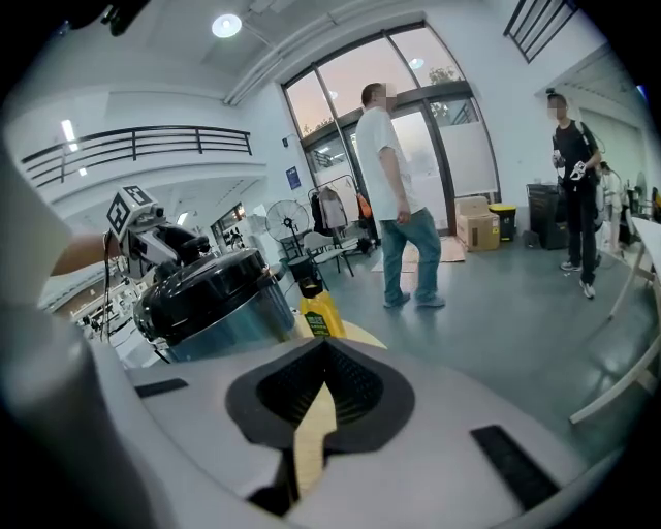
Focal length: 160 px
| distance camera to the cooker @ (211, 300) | 0.17 meters |
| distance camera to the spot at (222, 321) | 0.17 meters |
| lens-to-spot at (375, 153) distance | 0.87 meters |
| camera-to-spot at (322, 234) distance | 2.98 meters |
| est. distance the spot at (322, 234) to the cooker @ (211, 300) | 2.88 meters |
